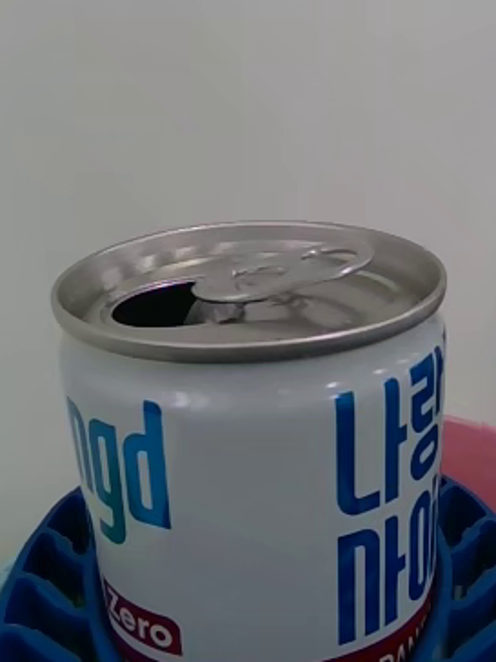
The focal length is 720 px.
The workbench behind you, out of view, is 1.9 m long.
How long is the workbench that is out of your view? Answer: The workbench is 1.9 m long.
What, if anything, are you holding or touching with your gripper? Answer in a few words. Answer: No gripper contact is visible.
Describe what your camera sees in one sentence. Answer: A close-up of an opened white drink can with blue Korean lettering and a silver top, with a ribbed blue plastic object around its lower part and a plain pale background behind it.
Give the depth of the can at <251, 506> relative to the camera. Answer: I'd say 3.4 inches.
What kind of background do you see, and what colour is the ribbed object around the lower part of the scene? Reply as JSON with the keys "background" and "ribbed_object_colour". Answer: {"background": "plain pale grey", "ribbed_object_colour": "blue"}
Estimate how far from the lens the point at <193, 133> is. Answer: Its depth is about 12.8 inches.
